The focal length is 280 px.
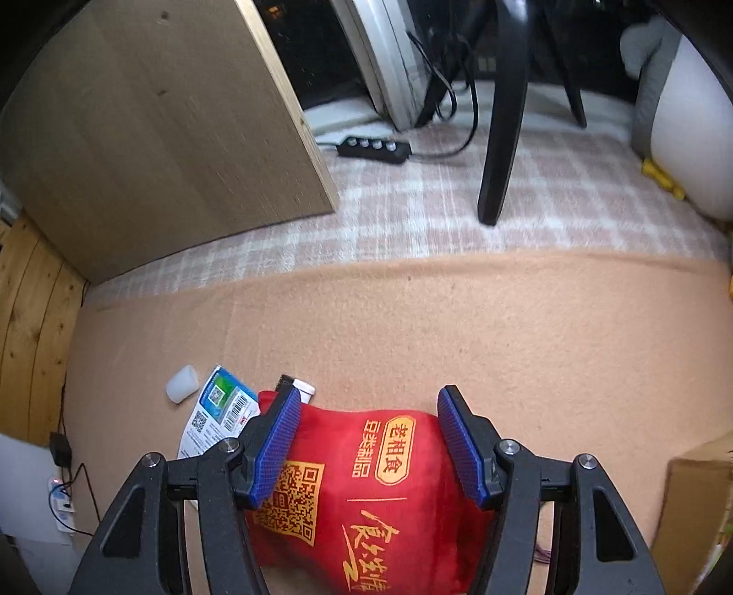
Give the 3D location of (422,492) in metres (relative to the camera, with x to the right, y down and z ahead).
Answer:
(0.020, 0.065, 0.089)

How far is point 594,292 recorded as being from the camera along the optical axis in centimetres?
13.2

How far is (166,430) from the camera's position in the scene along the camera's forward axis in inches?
7.42

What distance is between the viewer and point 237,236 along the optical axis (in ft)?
0.802

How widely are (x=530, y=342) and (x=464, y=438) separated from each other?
83 millimetres

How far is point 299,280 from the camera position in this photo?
0.646 ft

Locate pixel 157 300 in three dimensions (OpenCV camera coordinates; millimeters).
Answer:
(-237, -20, 254)

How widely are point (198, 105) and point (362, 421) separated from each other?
23.2cm

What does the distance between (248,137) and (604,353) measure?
27.1 centimetres

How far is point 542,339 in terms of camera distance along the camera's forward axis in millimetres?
135

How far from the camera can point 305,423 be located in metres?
0.114

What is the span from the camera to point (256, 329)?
0.193 m

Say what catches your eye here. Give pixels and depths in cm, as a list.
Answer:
- red pouch (376, 494): 8.9 cm
- tan blanket (527, 348): 13.6 cm

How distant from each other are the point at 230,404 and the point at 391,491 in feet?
0.423

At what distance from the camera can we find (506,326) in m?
0.144

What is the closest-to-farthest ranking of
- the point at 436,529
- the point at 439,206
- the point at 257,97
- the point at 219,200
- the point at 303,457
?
the point at 436,529, the point at 303,457, the point at 257,97, the point at 439,206, the point at 219,200

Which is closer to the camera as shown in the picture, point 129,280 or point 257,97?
point 257,97

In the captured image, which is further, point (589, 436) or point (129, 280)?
point (129, 280)
